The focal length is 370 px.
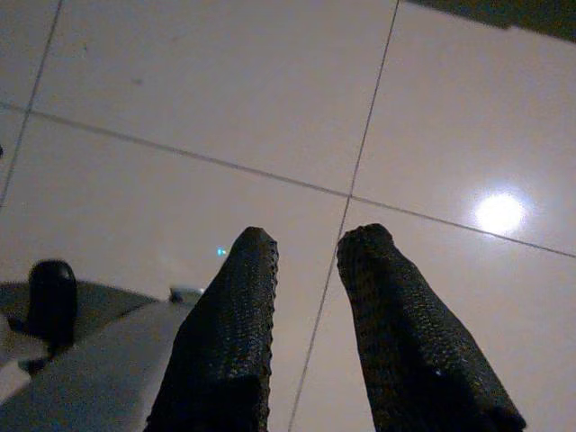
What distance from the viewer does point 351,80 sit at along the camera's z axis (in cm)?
66.2

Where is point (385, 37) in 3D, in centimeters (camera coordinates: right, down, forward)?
(17.8, -31.9, 66.5)

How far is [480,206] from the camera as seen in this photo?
658mm

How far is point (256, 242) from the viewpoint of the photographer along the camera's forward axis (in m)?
0.085

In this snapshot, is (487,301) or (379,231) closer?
(379,231)

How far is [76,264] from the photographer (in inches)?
24.87

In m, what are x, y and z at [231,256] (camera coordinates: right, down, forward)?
(-0.013, 0.010, 0.083)

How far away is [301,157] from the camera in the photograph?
0.654m

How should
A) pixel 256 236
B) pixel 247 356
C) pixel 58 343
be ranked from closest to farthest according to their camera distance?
pixel 247 356 < pixel 256 236 < pixel 58 343

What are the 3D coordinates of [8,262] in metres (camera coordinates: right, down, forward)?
(-0.483, 0.087, 0.628)

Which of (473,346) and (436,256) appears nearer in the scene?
(473,346)

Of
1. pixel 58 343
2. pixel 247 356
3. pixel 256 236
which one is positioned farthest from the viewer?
pixel 58 343

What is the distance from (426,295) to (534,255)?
72.8 centimetres

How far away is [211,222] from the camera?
64.4 cm

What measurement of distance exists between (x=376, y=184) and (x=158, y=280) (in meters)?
0.419

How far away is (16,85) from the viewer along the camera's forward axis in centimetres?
64.8

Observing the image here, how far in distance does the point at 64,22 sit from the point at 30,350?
0.566 meters

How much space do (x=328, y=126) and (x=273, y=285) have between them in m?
0.605

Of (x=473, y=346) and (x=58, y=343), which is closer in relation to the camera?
(x=473, y=346)

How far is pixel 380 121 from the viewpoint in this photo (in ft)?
2.161

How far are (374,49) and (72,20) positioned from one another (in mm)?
550

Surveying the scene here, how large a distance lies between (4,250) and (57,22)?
41.6cm

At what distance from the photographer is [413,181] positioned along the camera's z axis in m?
0.655
